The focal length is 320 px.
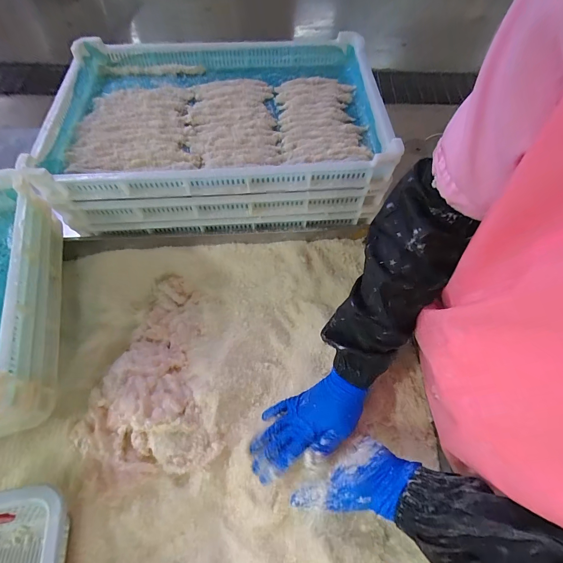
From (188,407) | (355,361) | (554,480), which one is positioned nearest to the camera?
(554,480)

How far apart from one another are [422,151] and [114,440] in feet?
8.97

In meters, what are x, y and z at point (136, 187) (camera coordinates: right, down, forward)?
(-0.238, -0.154, 0.521)

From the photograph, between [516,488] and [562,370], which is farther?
[516,488]

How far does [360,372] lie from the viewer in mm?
423

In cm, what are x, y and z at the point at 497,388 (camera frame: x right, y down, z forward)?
(17.4, 8.7, 25.7)

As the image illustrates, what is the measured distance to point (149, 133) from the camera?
0.57 metres

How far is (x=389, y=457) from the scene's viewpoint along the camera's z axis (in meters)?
0.38

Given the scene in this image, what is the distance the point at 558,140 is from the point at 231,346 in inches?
18.65

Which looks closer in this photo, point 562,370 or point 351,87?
point 562,370

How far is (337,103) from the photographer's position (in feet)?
2.05

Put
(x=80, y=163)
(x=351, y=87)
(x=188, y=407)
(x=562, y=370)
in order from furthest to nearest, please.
(x=351, y=87)
(x=80, y=163)
(x=188, y=407)
(x=562, y=370)

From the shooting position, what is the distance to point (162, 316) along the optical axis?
583 millimetres

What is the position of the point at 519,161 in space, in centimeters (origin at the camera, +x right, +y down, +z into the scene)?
(16.5, -8.3, 22.0)

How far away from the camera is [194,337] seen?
566 millimetres

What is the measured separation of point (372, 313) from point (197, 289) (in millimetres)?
350

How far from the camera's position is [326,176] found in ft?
1.71

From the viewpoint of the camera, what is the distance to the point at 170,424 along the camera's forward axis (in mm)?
462

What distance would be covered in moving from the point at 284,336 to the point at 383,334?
211 mm

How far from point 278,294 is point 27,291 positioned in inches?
15.45

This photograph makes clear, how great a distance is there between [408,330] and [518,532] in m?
0.21

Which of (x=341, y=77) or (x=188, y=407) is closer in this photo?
(x=188, y=407)

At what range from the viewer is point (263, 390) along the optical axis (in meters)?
0.53
